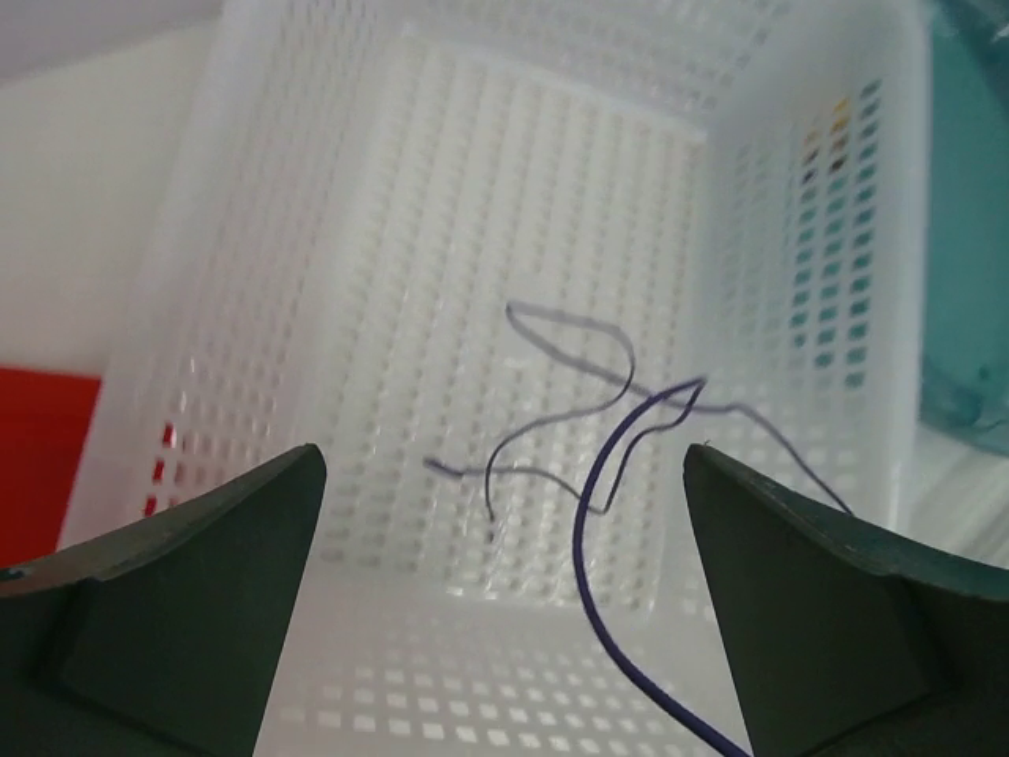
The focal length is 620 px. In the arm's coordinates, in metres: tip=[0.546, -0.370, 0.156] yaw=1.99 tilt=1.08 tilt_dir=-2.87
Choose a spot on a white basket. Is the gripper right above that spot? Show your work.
White basket: pixel (696, 174)
Going straight down, the gripper lands at: (407, 482)
Gap right in the image ≈ 0.154 m
Gap up in the image ≈ 0.168 m
Image right, in the arm's axes = (cos(yaw), sin(yaw)) = (cos(1.99), sin(1.99)) = (-0.407, 0.913)
Image up, in the arm's axes = (-sin(yaw), cos(yaw)) = (-0.913, -0.407)
Move = gap right · image right + gap up · image up = 0.154 · (-0.407, 0.913) + 0.168 · (-0.913, -0.407) = (-0.216, 0.072) m
New position = tip + move = (0.546, -0.370) + (-0.216, 0.072) = (0.330, -0.298) m
Distance to move = √((-0.216)² + 0.072²) = 0.228 m
Lined up (within 0.02 m)? 0.228 ≥ 0.02, so no
